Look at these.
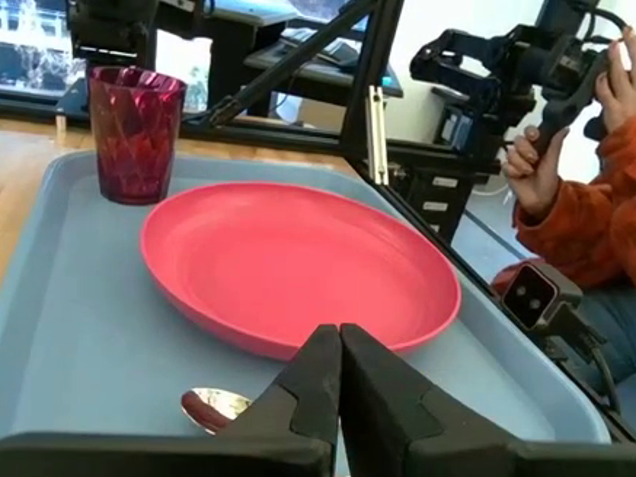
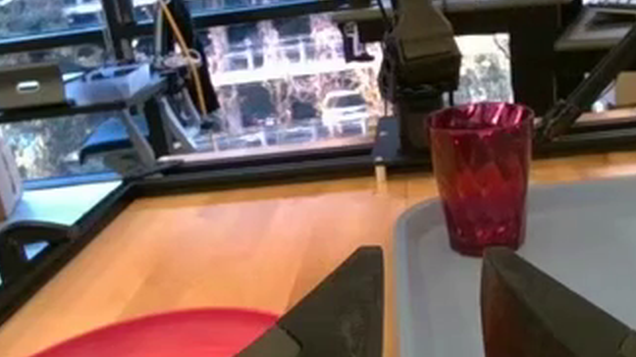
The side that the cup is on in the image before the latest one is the left.
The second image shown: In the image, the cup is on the right.
